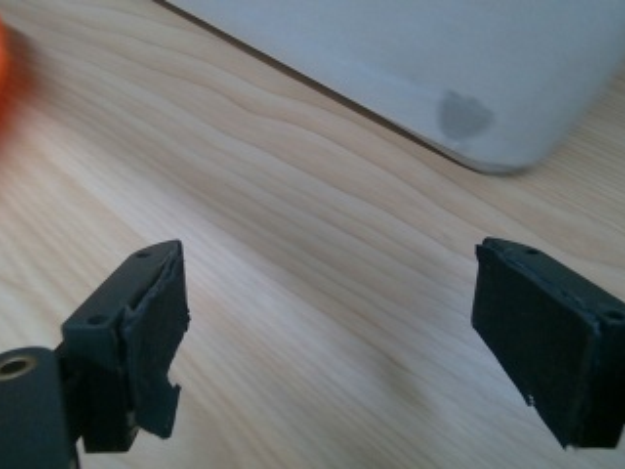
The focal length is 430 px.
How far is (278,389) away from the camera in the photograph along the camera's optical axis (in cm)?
12.4

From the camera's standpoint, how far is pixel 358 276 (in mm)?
142

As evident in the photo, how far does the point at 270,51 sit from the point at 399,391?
147 mm

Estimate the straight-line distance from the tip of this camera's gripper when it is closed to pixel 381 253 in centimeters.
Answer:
4.0

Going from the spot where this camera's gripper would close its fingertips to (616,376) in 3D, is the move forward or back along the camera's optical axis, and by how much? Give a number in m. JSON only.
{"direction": "back", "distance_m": 0.046}

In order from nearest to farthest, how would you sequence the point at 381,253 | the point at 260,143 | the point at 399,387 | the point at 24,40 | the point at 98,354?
the point at 98,354
the point at 399,387
the point at 381,253
the point at 260,143
the point at 24,40

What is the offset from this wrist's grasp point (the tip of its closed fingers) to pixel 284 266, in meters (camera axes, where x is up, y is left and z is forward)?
(-0.004, 0.014, 0.031)

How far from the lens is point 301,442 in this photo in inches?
4.61

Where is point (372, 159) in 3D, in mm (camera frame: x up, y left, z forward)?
(29, -23, 167)

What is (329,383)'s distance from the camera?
12.5 cm

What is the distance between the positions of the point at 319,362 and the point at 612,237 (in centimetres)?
11.2

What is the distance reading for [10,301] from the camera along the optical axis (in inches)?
5.30

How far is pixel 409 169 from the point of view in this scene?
0.165m

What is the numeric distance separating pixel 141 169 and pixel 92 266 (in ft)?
0.141

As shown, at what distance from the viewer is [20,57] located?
194 millimetres

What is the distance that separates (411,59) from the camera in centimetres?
14.4

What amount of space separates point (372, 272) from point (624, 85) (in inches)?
5.80

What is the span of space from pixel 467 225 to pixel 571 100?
0.049 metres

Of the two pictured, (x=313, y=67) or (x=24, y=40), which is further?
(x=24, y=40)

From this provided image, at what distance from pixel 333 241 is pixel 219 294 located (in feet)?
0.140

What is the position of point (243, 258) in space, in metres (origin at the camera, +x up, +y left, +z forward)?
(-0.008, 0.024, 0.145)

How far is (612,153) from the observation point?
0.171 m

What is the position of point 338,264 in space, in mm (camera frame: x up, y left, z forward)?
(-10, -9, 144)

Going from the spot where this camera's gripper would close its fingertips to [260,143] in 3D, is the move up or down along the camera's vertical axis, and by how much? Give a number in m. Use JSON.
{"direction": "up", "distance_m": 0.043}

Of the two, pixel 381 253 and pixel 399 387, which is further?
pixel 381 253

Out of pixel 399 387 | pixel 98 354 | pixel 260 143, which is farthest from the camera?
pixel 260 143

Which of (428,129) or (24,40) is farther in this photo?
(24,40)
